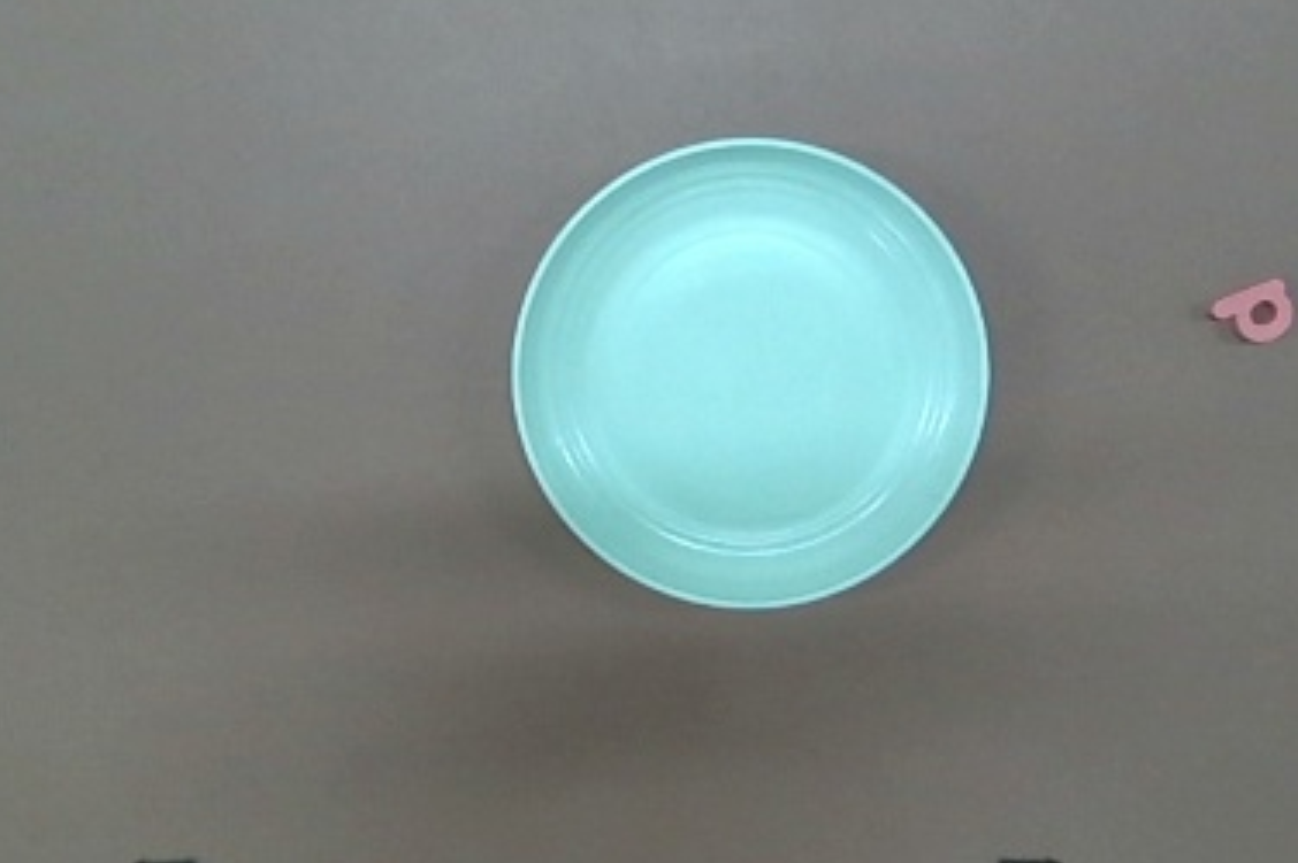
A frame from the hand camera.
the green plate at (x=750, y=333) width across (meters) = 0.197
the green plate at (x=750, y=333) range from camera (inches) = 22.6
